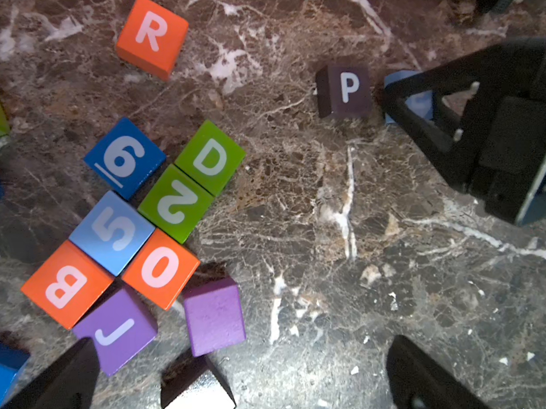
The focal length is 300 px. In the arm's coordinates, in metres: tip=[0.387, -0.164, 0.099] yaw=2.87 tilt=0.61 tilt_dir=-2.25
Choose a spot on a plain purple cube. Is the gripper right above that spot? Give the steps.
Plain purple cube: at (215, 317)
Going straight down, the gripper lands at: (207, 296)
Gap right in the image: about 0.004 m
Gap up in the image: about -0.011 m
Image right, in the arm's axes = (cos(yaw), sin(yaw)) = (cos(2.87), sin(2.87)) = (-0.963, 0.268)
Image up, in the arm's axes = (-sin(yaw), cos(yaw)) = (-0.268, -0.963)
Move = gap right * image right + gap up * image up = 0.004 * (-0.963, 0.268) + (-0.011) * (-0.268, -0.963) = (-0.001, 0.012) m
Goal = tip + move = (0.387, -0.164) + (-0.001, 0.012) = (0.386, -0.152) m
Distance to move = sqrt((-0.001)^2 + 0.012^2) = 0.012 m
Lined up (within 0.02 m)? 0.012 < 0.02, so yes
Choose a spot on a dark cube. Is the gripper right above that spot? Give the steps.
Dark cube: at (196, 401)
Going straight down, the gripper lands at: (207, 296)
Gap right in the image: about -0.005 m
Gap up in the image: about -0.051 m
Image right, in the arm's axes = (cos(yaw), sin(yaw)) = (cos(2.87), sin(2.87)) = (-0.963, 0.268)
Image up, in the arm's axes = (-sin(yaw), cos(yaw)) = (-0.268, -0.963)
Move = gap right * image right + gap up * image up = -0.005 * (-0.963, 0.268) + (-0.051) * (-0.268, -0.963) = (0.018, 0.048) m
Goal = tip + move = (0.387, -0.164) + (0.018, 0.048) = (0.405, -0.116) m
Distance to move = sqrt(0.018^2 + 0.048^2) = 0.051 m
Lined up (within 0.02 m)? 0.051 >= 0.02, so no
